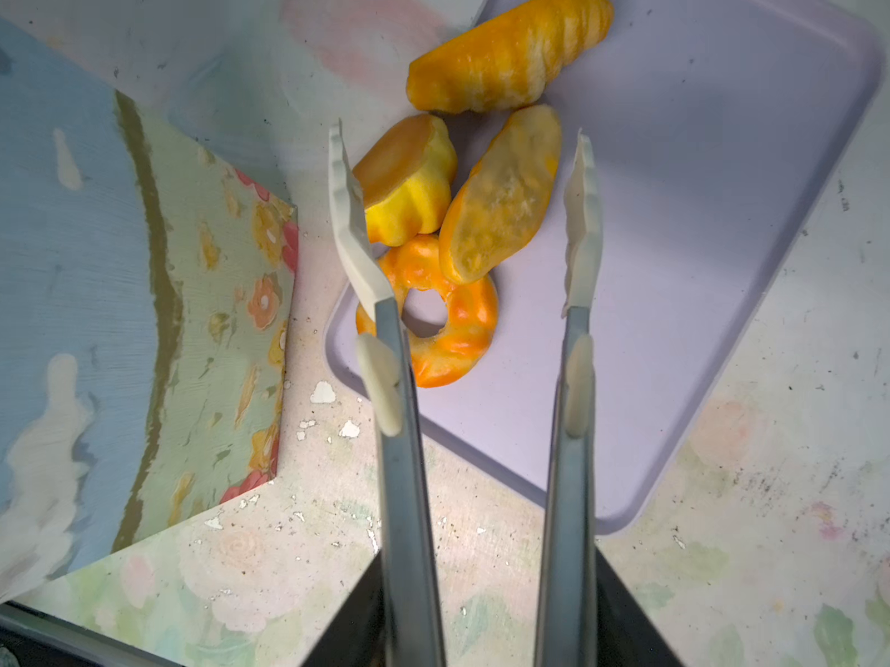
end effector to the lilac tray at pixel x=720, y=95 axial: 10 inches
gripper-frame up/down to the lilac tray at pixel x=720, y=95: up 5 inches
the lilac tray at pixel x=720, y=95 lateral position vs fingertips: right 7 inches
